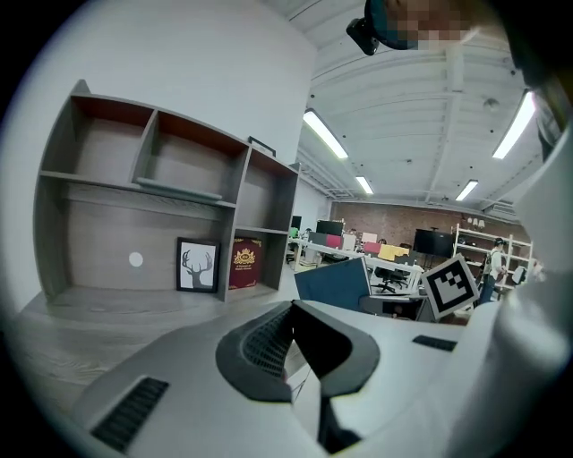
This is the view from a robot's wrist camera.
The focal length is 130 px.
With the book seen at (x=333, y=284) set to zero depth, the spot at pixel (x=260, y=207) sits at 0.346 metres.
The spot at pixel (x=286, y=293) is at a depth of 0.586 metres.
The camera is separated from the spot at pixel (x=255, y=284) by 0.604 metres.
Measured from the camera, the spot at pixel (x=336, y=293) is 0.267 metres away.
